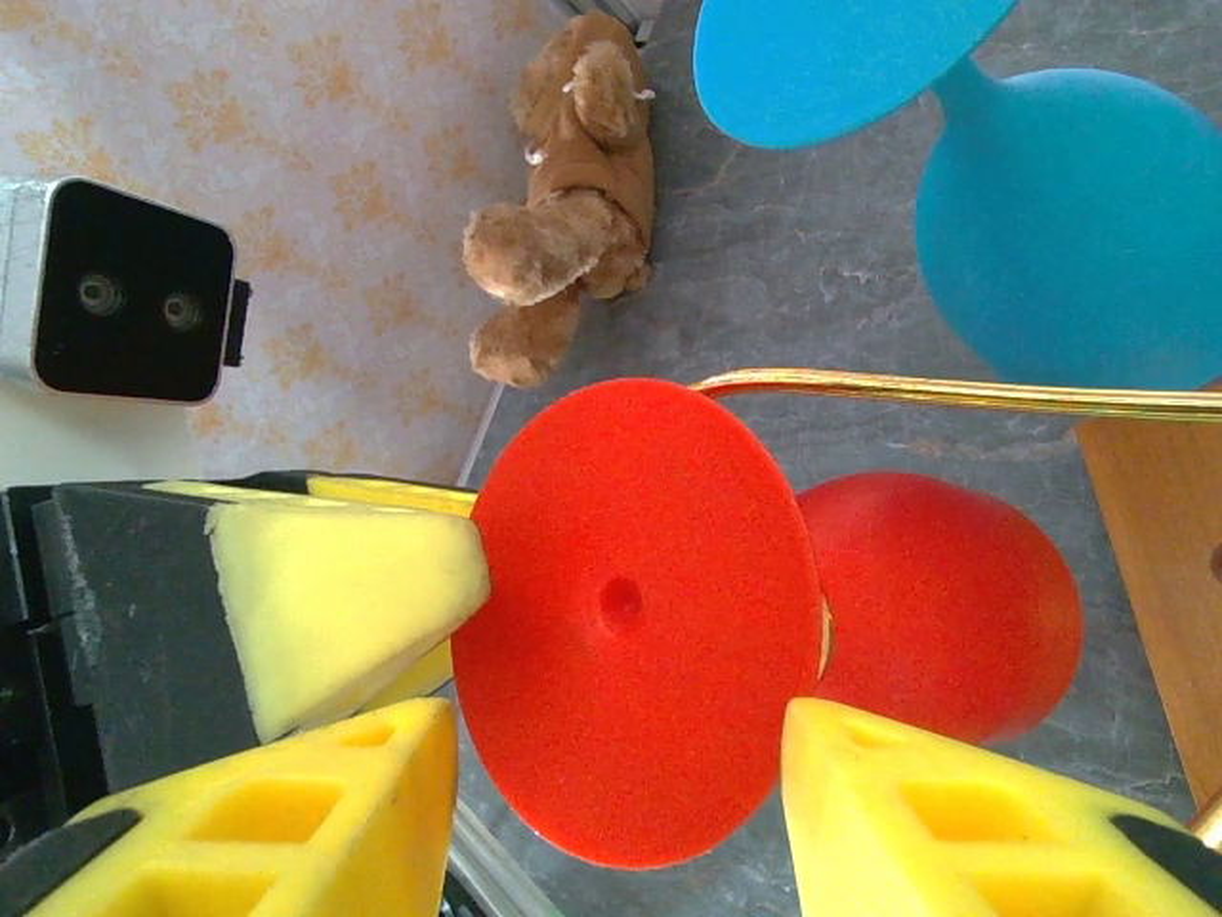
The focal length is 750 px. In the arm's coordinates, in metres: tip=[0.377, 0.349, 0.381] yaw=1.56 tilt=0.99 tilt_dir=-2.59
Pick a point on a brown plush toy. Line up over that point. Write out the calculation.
Brown plush toy: pixel (554, 249)
Going straight down, the gripper lands at: (690, 730)
Offset right in the picture ≈ -0.231 m
Offset up in the picture ≈ 0.285 m
Picture right, in the arm's axes = (cos(yaw), sin(yaw)) = (cos(1.56), sin(1.56)) = (0.011, 1.000)
Picture up, in the arm's axes = (-sin(yaw), cos(yaw)) = (-1.000, 0.011)
Move = offset right × picture right + offset up × picture up = -0.231 × (0.011, 1.000) + 0.285 × (-1.000, 0.011) = (-0.288, -0.228) m
Goal = tip + move = (0.377, 0.349) + (-0.288, -0.228) = (0.089, 0.121) m
Distance to move = √((-0.288)² + (-0.228)²) = 0.367 m
Lined up to begin with (within 0.02 m)? 0.367 ≥ 0.02, so no
